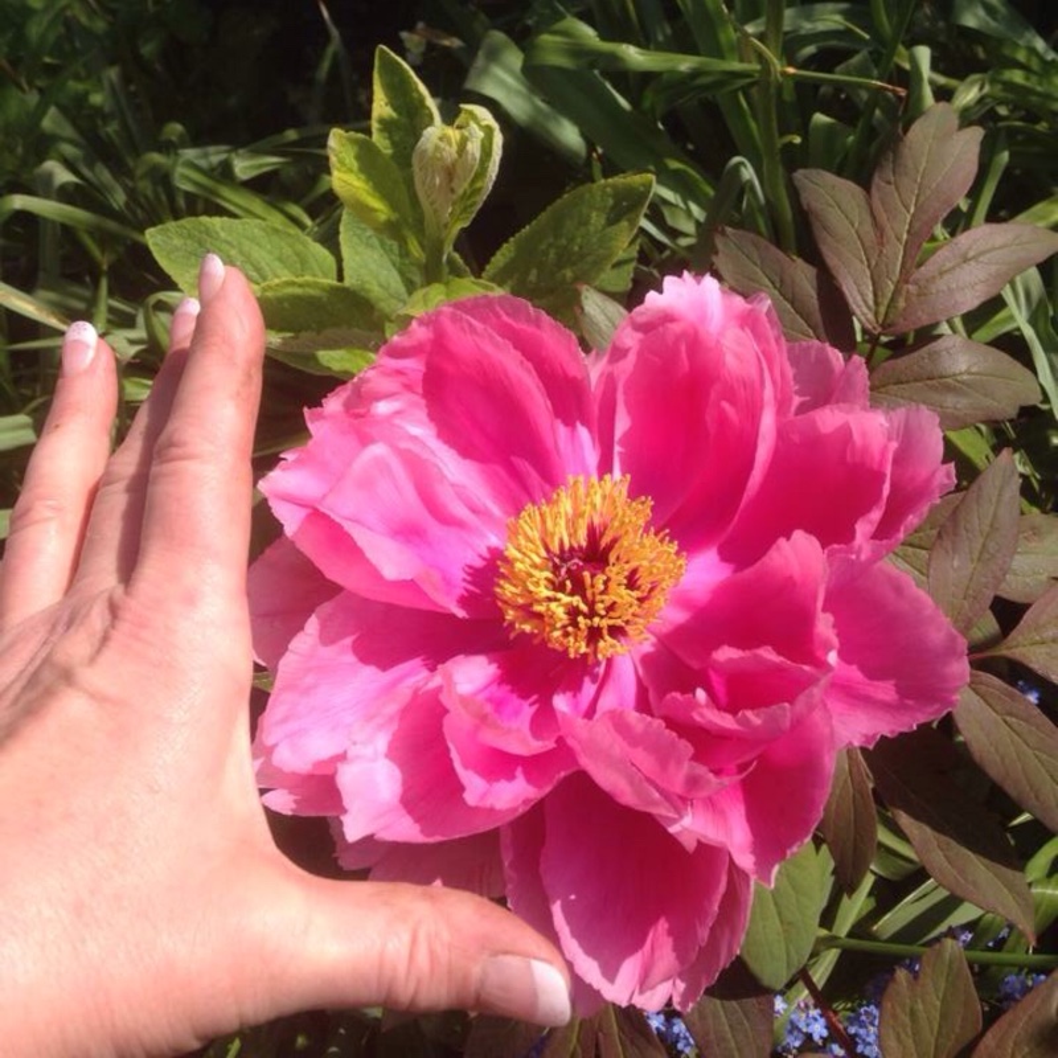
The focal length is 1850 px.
the pink peony flower measured width ... 17.0 cm
the peony petal at (691, 404) to the peony bloom center disc at (586, 569) straight line ... 4.6 cm
width (the peony bloom center disc) ... 4.3 cm
